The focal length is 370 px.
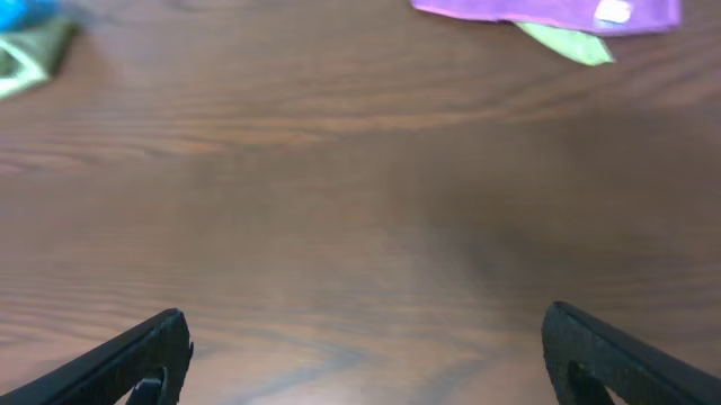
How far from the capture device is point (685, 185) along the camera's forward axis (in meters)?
0.241

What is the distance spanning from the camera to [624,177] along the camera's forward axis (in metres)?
0.253

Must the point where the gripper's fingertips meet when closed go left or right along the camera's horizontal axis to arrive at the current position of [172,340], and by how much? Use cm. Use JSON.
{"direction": "left", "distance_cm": 4.5}

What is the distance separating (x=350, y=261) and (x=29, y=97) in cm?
49.5

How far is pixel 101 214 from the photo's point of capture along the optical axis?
35.4cm

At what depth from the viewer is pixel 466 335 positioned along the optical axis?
0.235m

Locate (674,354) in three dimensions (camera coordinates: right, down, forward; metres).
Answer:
(0.180, 0.088, 0.206)

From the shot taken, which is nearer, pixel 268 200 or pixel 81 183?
pixel 268 200

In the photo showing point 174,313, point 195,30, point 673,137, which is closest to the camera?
point 174,313

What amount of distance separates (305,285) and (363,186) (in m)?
0.091

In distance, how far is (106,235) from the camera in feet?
1.122

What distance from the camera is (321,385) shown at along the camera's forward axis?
0.800 ft

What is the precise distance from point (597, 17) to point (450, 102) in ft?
0.443

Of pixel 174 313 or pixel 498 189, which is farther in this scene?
pixel 498 189

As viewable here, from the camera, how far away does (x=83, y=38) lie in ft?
1.636

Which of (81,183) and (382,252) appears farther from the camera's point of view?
(81,183)

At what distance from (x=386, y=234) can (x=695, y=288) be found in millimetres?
192

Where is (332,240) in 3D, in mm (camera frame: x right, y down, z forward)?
(-19, 30, 286)

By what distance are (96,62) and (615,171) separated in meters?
0.583

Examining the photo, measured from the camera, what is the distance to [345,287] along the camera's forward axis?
0.268m

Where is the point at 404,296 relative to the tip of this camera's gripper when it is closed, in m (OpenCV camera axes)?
(0.034, 0.032, 0.160)

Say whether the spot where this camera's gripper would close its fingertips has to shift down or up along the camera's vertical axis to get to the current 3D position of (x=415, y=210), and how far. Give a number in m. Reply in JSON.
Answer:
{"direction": "up", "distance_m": 0.027}

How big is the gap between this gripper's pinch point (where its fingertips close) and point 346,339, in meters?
0.169

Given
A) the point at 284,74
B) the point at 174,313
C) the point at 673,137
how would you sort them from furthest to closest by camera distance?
the point at 284,74 → the point at 673,137 → the point at 174,313

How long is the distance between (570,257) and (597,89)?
142mm

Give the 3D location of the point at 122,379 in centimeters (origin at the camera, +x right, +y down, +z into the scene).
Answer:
(-4.6, 3.5, 7.1)

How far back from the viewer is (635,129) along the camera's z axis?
0.265 m
